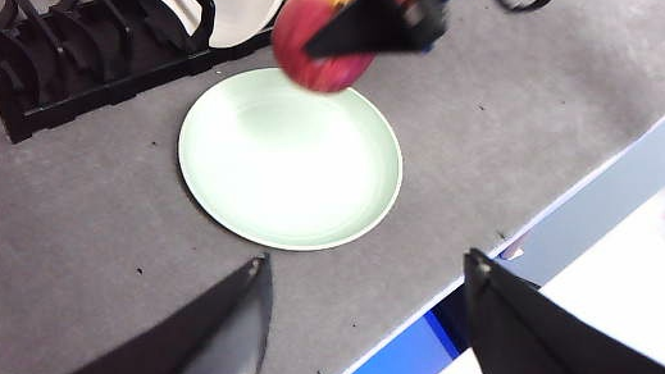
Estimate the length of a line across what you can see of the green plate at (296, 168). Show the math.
Physical span ≈ 19.8 cm
Edges: (181, 133), (398, 191)
Apparent span = √((398 - 181)² + (191 - 133)²) = 225 px
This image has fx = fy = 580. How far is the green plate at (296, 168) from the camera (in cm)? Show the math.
Depth = focal length · physical span / apparent span = 580 · 19.8 / 225 = 51.0 cm
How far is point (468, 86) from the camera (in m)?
0.661
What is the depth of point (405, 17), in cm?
36.5
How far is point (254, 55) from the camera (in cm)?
60.9
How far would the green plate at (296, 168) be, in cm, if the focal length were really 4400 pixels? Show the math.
Depth = focal length · physical span / apparent span = 4400 · 19.8 / 225 = 387.2 cm
